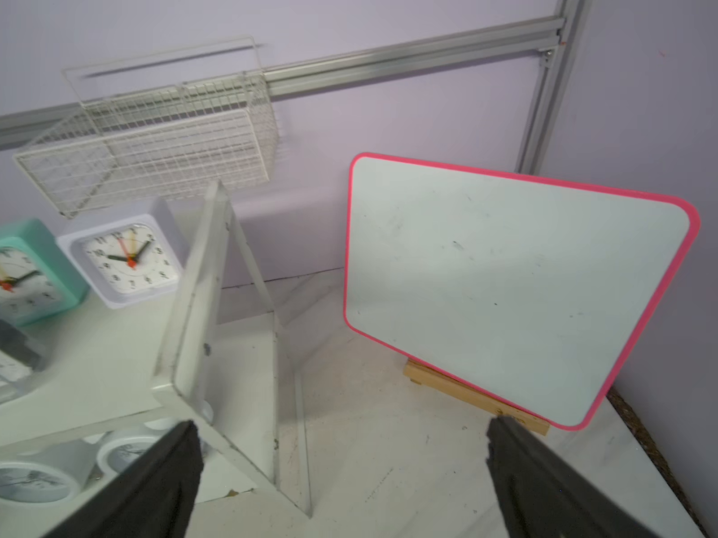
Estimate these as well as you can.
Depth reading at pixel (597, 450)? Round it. 43 cm from the camera.
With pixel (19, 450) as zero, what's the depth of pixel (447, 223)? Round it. 22 cm behind.
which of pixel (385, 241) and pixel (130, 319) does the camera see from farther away Probably pixel (385, 241).
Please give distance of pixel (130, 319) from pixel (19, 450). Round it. Around 8 cm, point to point.
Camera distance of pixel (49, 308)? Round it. About 21 cm from the camera.
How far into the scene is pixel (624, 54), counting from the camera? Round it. Roughly 40 cm from the viewpoint.
